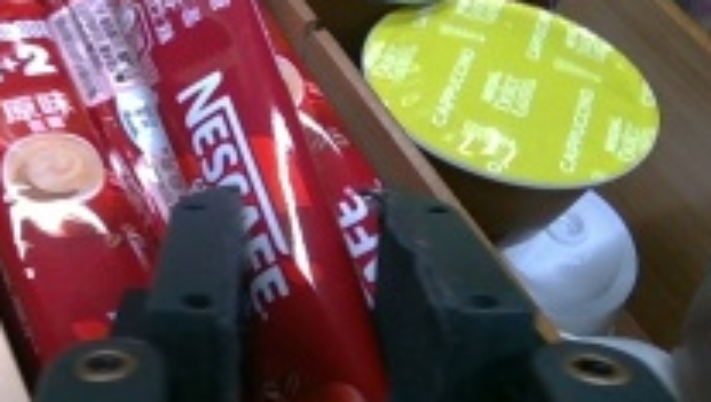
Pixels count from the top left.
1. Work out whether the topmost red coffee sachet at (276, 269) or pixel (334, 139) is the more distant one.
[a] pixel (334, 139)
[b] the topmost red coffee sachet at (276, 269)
[a]
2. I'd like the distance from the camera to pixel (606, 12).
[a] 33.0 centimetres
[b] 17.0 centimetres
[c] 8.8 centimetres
[b]
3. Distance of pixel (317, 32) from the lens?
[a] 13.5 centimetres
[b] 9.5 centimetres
[a]
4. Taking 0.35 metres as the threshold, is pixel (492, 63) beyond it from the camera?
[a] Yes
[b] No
[b]
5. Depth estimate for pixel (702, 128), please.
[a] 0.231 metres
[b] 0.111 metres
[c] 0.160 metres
[c]
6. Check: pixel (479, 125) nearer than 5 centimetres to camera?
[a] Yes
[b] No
[b]
